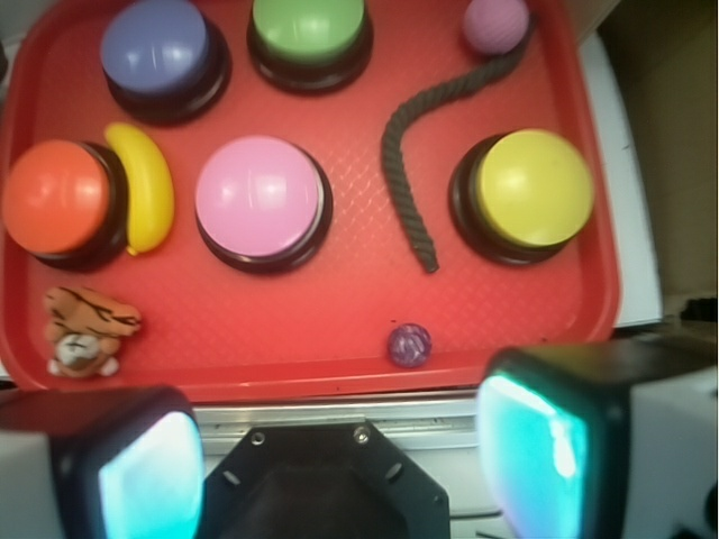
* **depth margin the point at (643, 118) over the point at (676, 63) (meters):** 0.033
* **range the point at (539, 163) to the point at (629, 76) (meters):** 0.138
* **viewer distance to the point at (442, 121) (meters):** 0.253
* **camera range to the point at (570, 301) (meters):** 0.243
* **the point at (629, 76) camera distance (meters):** 0.258
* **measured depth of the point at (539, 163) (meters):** 0.217
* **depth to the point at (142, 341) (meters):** 0.237
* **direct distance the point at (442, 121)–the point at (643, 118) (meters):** 0.154
